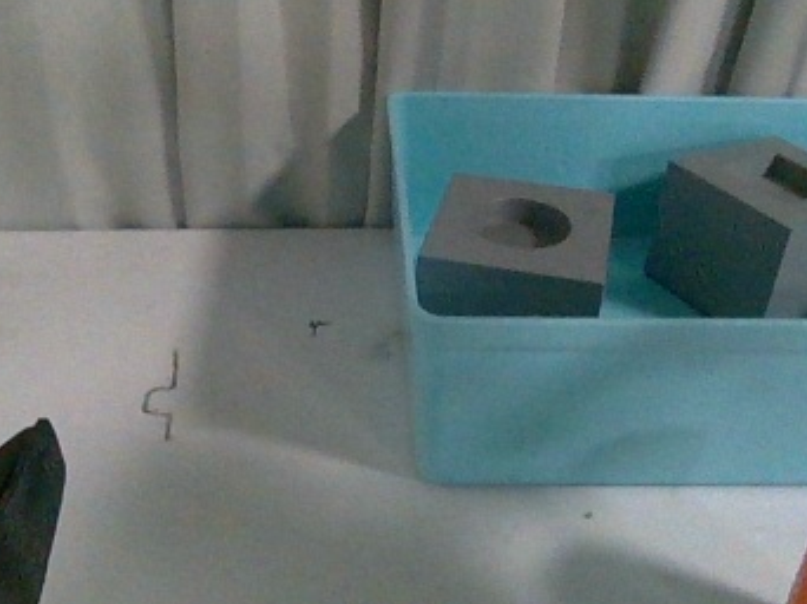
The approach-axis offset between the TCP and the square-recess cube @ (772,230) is 349 mm.
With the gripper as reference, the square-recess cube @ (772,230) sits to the right.
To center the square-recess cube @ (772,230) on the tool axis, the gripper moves 219 mm to the right and 172 mm down.
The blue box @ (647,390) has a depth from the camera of 401 mm.
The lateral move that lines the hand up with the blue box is 123 mm to the right.
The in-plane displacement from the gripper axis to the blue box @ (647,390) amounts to 123 mm to the right and 188 mm down.
